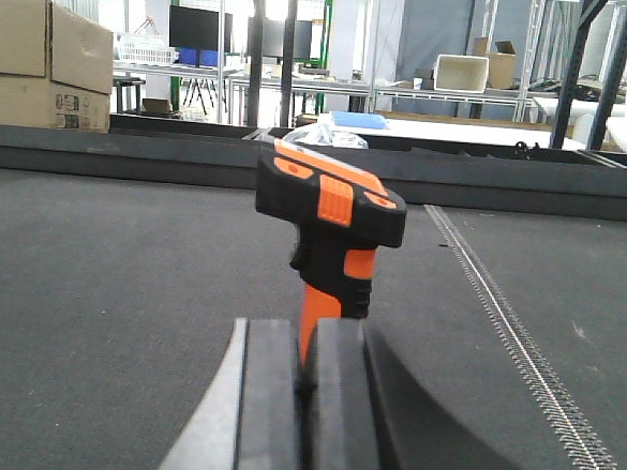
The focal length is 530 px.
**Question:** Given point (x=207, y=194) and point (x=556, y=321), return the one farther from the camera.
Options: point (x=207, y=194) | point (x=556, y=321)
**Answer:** point (x=207, y=194)

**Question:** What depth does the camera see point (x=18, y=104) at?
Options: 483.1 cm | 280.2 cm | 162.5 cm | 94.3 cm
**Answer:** 94.3 cm

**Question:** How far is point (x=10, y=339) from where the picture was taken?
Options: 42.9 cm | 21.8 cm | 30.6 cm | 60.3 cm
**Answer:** 42.9 cm

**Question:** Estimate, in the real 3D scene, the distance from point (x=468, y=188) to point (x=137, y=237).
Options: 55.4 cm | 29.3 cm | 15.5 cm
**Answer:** 55.4 cm

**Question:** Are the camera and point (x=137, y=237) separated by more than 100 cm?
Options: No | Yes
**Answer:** No

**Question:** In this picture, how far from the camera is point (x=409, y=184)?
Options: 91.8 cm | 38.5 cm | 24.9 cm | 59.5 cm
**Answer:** 91.8 cm

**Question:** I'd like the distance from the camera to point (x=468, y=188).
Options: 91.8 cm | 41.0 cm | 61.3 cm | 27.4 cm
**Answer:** 91.8 cm

